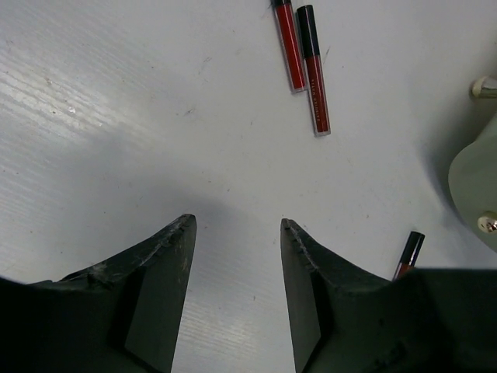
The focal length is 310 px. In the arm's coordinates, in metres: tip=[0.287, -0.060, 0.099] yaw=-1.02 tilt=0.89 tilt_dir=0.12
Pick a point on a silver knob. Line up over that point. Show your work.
Silver knob: at (487, 221)
Going straight down, the gripper lands at: (187, 201)
Error right in the picture ~ 0.293 m
Error up in the picture ~ -0.030 m
Picture right, in the arm's axes = (cos(yaw), sin(yaw)) = (cos(-1.02), sin(-1.02)) = (0.523, -0.852)
Picture up, in the arm's axes = (-sin(yaw), cos(yaw)) = (0.852, 0.523)
Move = error right * picture right + error up * picture up = 0.293 * (0.523, -0.852) + (-0.030) * (0.852, 0.523) = (0.128, -0.265) m
New position = tip + move = (0.287, -0.060) + (0.128, -0.265) = (0.415, -0.325) m
Length of the move = sqrt(0.128**2 + (-0.265)**2) = 0.294 m
Lined up already (within 0.02 m)? 0.294 >= 0.02, so no
